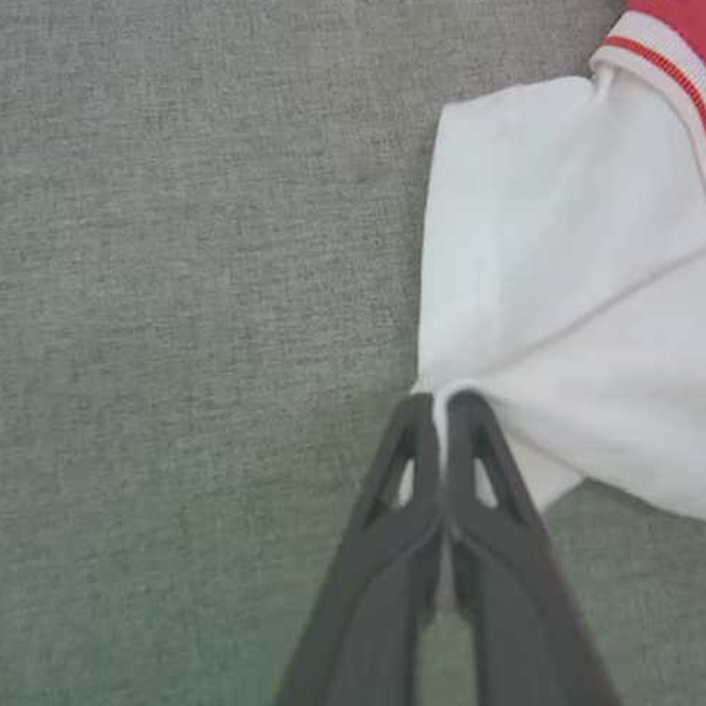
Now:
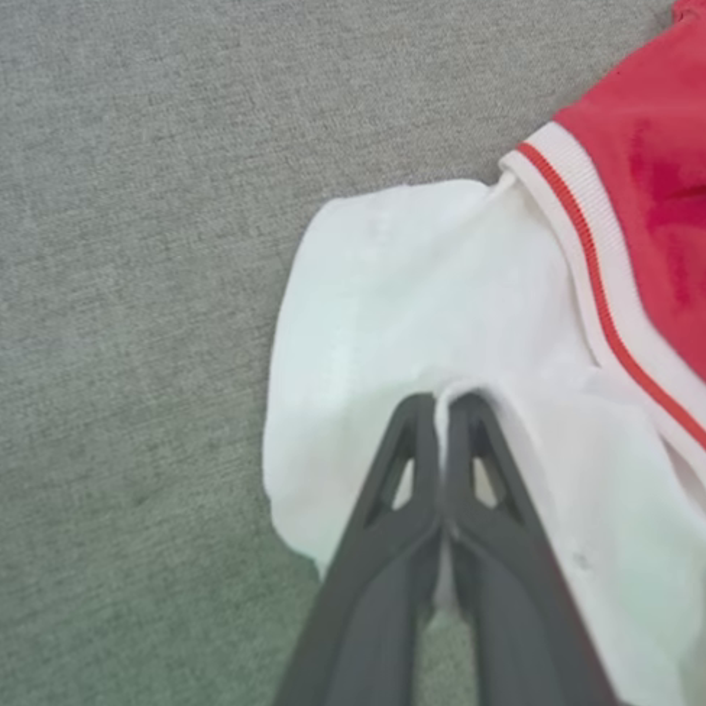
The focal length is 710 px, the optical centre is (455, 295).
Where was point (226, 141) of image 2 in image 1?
out of view
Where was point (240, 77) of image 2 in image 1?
out of view
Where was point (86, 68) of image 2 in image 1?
out of view
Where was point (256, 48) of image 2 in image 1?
out of view
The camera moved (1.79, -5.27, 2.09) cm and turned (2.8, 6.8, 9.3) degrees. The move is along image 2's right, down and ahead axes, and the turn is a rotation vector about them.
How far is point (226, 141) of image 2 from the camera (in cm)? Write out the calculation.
Match in image 1: out of view, so can't triangulate
Depth ≈ 17.7 cm
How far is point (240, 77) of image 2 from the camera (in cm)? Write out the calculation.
Match in image 1: out of view, so can't triangulate
Depth ≈ 18.6 cm
